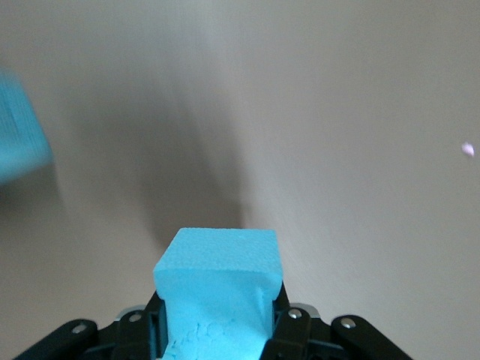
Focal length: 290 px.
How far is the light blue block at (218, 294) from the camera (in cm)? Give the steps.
True size ≈ 5.2 cm
Opposite edges: (158, 294), (277, 294)
Apparent size = 277 - 158 = 119 px
Distance from the camera = focal length × true size / apparent size = 290 × 5.2 / 119 = 12.7 cm
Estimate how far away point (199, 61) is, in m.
0.236
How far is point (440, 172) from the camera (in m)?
0.251
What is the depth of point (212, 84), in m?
0.238
